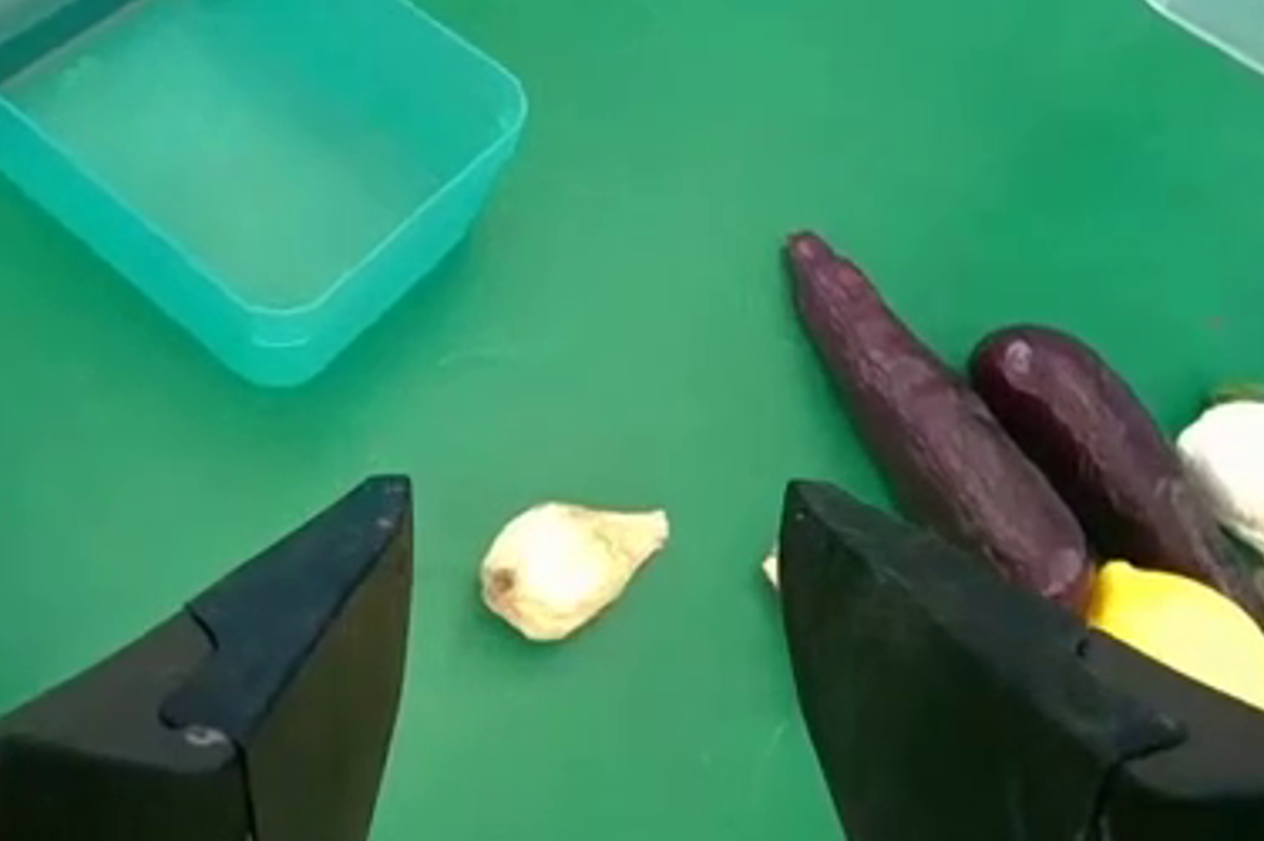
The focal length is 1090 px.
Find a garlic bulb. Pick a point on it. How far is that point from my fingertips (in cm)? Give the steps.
Where the fingertips would meet: at (577, 530), depth ≈ 11.0 cm
Garlic bulb: at (566, 563), depth ≈ 31.5 cm
Ahead = object depth - fingertip depth = 31.5 - 11.0 = 20.5 cm
Right of the fingertips ≈ 1.6 cm
Down from the fingertips ≈ 4.6 cm
Straight-line distance = √(ahead² + right² + down²) = √(20.5² + 1.6² + 4.6²) = 21.1 cm
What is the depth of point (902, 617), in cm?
8.0
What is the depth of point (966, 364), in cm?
41.5
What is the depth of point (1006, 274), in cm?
44.1
